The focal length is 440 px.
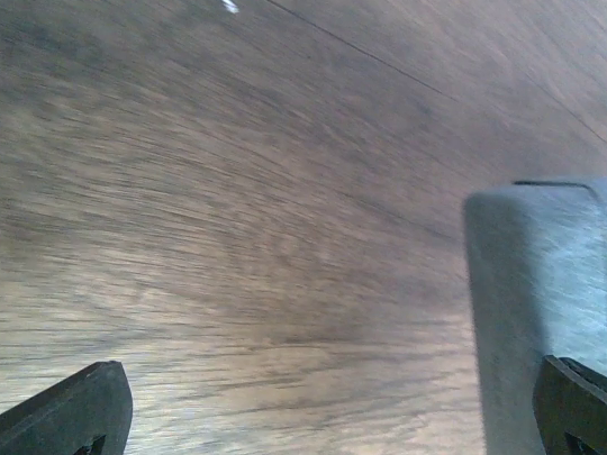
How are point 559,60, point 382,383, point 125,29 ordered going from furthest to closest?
point 559,60 → point 382,383 → point 125,29

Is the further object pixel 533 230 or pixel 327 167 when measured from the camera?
pixel 327 167

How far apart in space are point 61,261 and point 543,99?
1.074 feet

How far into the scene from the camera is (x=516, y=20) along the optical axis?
0.960 feet

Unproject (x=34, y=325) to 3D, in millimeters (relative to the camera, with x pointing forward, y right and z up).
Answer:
(132, -78, -29)

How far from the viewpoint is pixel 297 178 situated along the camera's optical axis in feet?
0.612

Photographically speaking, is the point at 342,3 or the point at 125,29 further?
the point at 342,3

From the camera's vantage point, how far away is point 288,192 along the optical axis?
0.603ft

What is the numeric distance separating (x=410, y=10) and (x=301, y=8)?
2.92 inches

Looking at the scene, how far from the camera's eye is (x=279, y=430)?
182mm

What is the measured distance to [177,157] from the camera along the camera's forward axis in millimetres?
156

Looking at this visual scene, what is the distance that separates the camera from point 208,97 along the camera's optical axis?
16.3 centimetres

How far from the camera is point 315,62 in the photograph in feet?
0.628

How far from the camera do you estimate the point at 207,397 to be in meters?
0.164

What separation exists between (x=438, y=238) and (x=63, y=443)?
20.7 centimetres

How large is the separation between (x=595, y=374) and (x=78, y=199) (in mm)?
142

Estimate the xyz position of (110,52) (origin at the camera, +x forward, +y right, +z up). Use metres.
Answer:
(0.143, -0.062, 0.056)

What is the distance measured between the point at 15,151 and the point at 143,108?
3.9 cm

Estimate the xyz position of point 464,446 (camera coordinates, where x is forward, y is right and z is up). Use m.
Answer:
(0.261, 0.098, -0.133)

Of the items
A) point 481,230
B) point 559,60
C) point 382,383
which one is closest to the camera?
point 481,230

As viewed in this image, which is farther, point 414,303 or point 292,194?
point 414,303

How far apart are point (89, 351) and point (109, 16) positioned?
10.6 cm

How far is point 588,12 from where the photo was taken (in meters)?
0.366
